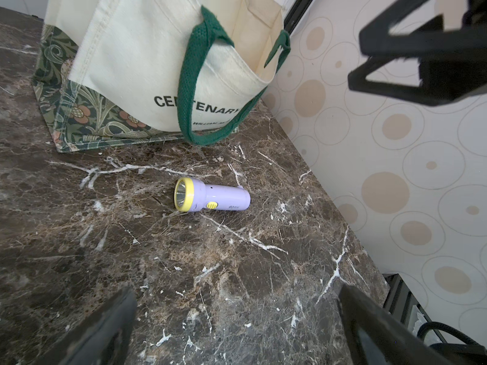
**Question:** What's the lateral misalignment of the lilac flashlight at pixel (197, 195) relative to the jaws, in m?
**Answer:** 0.053 m left.

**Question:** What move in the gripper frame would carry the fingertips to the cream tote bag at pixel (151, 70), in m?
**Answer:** 0.086 m left; 0.089 m up; 0.168 m forward.

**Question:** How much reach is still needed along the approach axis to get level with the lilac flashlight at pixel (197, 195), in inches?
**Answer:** 7.0 in.

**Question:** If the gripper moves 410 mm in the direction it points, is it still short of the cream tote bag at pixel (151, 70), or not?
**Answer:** Nope.

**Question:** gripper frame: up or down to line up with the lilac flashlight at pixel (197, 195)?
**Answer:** Down.

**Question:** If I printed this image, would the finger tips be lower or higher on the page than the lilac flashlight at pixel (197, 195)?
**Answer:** Lower.

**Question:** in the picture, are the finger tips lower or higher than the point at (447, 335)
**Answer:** Higher.

